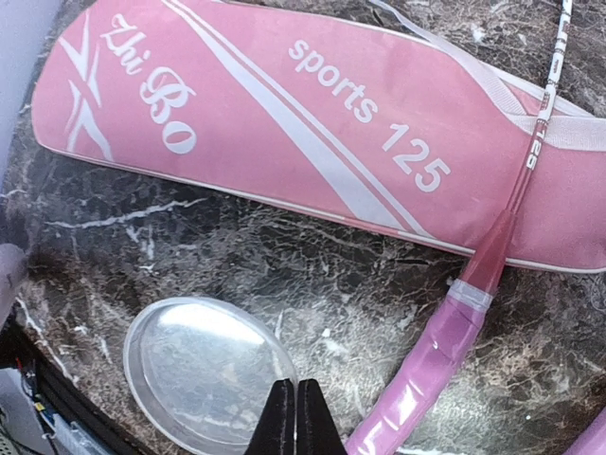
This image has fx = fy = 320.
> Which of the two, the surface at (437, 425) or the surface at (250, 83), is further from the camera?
The surface at (250, 83)
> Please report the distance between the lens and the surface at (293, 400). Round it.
Roughly 0.08 m
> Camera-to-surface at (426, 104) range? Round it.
Roughly 0.16 m
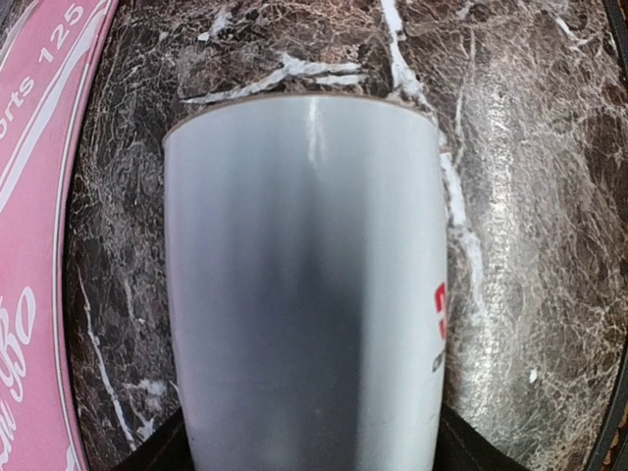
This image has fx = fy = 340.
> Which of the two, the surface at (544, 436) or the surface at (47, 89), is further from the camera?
The surface at (47, 89)
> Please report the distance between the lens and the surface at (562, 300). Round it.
Roughly 0.09 m
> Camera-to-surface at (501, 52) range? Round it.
Roughly 0.09 m
